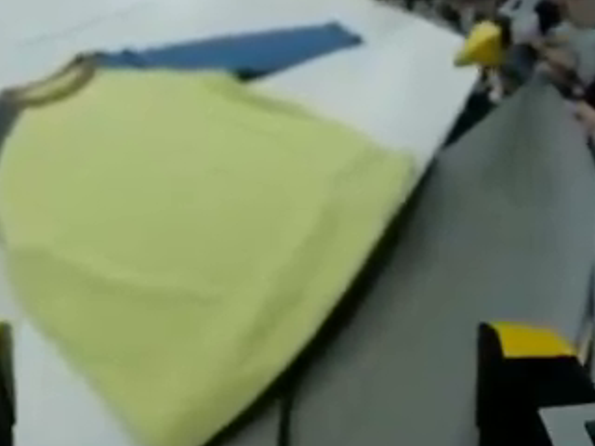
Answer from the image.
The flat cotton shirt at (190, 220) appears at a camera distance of 31.8 cm.
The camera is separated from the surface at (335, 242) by 33.3 cm.
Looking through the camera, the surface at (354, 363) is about 26.9 cm away.
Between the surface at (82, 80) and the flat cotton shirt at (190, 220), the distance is 26.3 cm.
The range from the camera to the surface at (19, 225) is 26.6 cm.
